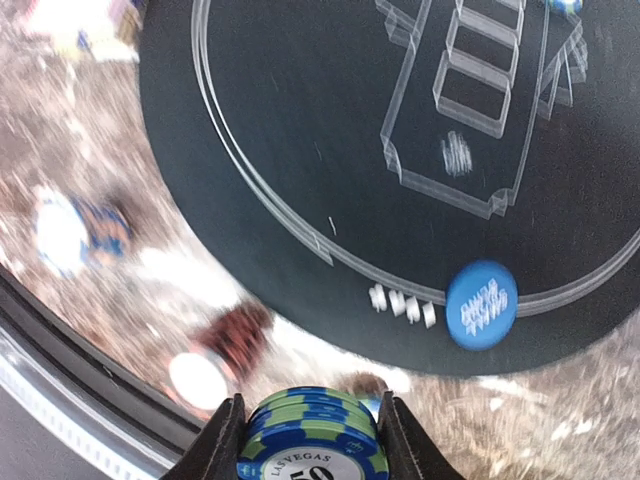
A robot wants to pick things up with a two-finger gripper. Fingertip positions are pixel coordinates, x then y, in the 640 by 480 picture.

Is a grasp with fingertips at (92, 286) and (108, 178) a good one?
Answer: Yes

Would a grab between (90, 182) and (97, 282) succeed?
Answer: Yes

